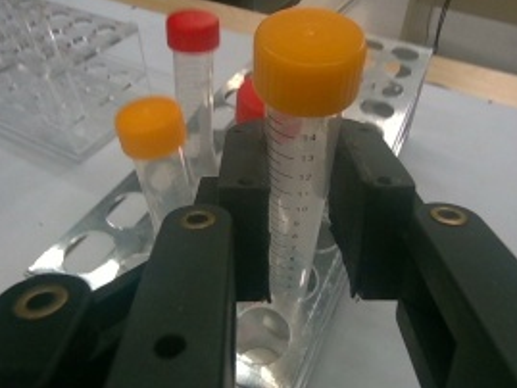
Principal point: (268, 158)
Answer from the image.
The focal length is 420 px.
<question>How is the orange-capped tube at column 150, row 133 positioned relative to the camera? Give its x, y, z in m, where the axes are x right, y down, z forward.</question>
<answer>(-0.035, -0.008, 0.124)</answer>
